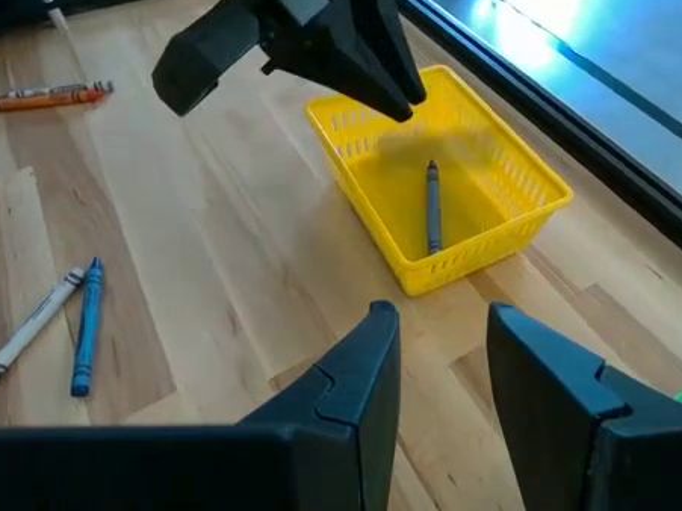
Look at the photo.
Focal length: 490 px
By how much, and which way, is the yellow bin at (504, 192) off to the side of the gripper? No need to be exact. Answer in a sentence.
Measured sideways from the fingers, the position of the yellow bin at (504, 192) is 6 cm to the right.

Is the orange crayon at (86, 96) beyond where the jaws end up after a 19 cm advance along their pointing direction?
Yes.

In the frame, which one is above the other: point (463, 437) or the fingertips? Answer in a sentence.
The fingertips appear above point (463, 437) in the frame.

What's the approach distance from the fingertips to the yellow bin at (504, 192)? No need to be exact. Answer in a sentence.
To be level with the yellow bin at (504, 192), the gripper must still advance 23 cm.

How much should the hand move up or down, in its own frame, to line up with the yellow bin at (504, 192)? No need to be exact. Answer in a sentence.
For the arm to point straight at the yellow bin at (504, 192), its up/down shift in the gripper's own frame is 3 cm down.

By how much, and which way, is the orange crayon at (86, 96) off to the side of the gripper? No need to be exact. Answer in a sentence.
To be in line with the orange crayon at (86, 96), the fingertips should slide 28 cm to the left.

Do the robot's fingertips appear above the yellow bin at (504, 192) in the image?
No.

